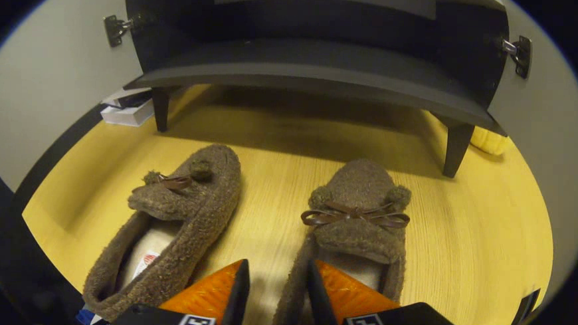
(1) Could you estimate how far pixel (412,174) is from the camera?
A) 50.2 centimeters B) 24.2 centimeters
Solution: B) 24.2 centimeters
(2) How far is pixel (173,55) from where the picture was taken?
A) 13.5 centimeters B) 27.9 centimeters
Solution: B) 27.9 centimeters
(3) distance camera pixel (255,322)
A) 20.7 centimeters B) 12.2 centimeters C) 7.2 centimeters
Solution: B) 12.2 centimeters
(4) Which one is deeper in the image, pixel (198,70) or pixel (198,105)?
A) pixel (198,105) B) pixel (198,70)
Solution: A) pixel (198,105)
